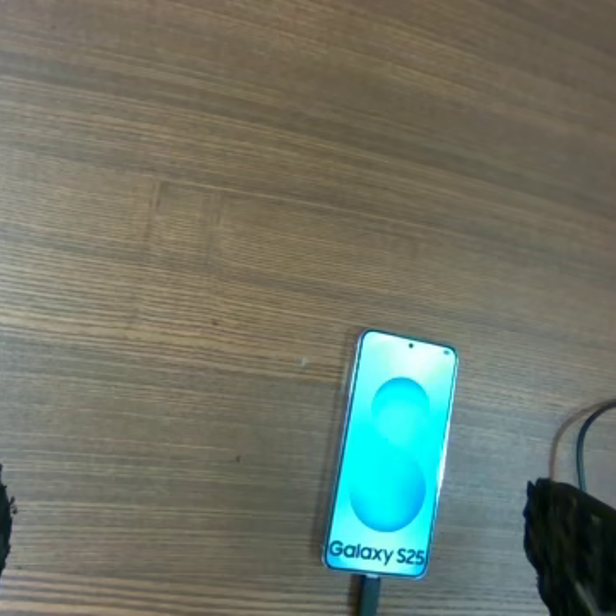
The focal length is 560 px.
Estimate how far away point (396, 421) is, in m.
0.346
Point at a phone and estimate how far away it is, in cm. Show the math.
Position in the image: (406, 367)
Opposite edges: (373, 572), (411, 337)
Size in pixels = √((411 − 373)² + (572 − 337)²) = 238 px
True size ≈ 14.5 cm
Distance = focal length × true size / size in pixels = 560 × 14.5 / 238 = 34.1 cm
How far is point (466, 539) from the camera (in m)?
0.362
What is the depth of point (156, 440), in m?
0.311
